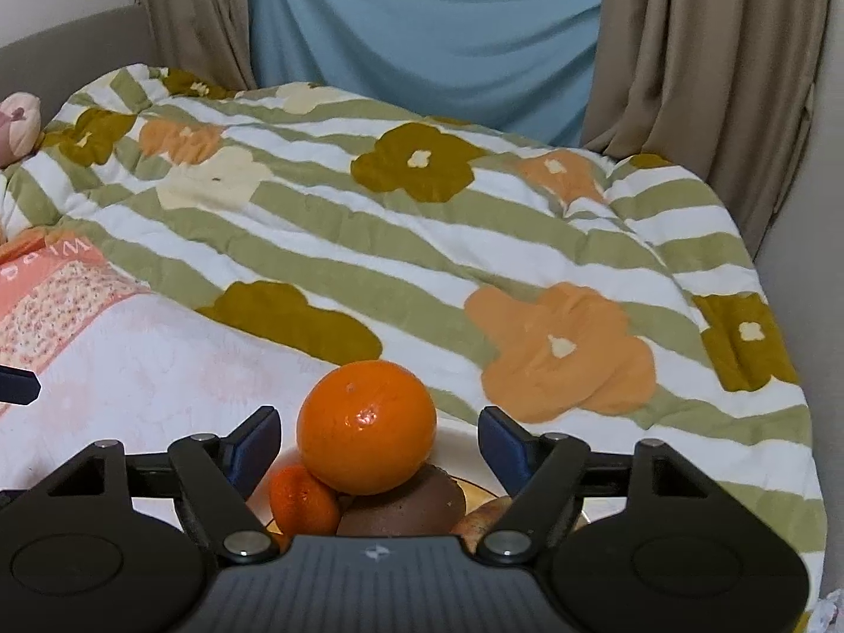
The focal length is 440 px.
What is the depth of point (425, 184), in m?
0.778
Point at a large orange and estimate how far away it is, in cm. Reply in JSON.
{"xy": [367, 417], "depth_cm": 17.5}
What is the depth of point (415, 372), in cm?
52.1
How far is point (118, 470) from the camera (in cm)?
7.4
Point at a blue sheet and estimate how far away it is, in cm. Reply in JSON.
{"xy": [486, 34], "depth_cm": 110.3}
